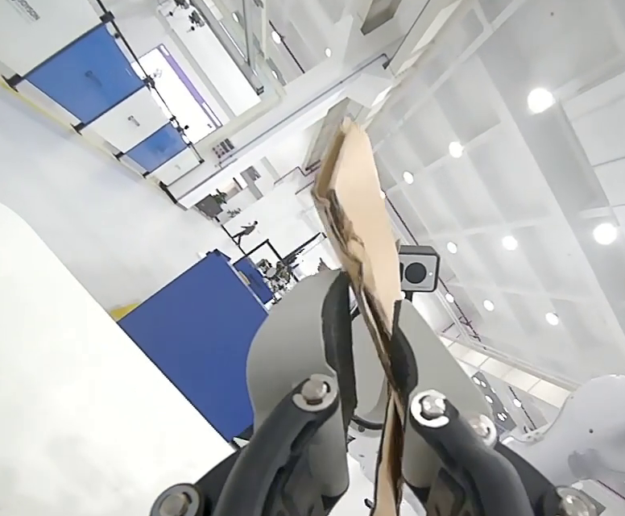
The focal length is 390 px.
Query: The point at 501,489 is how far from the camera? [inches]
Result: 2.4 inches
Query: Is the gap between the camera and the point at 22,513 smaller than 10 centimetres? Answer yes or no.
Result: no
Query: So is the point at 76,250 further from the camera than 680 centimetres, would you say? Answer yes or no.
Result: no
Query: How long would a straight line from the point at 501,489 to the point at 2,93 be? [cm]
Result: 444.9 centimetres
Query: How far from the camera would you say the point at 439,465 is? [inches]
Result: 2.9 inches
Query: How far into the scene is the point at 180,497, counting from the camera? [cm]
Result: 7.2 centimetres
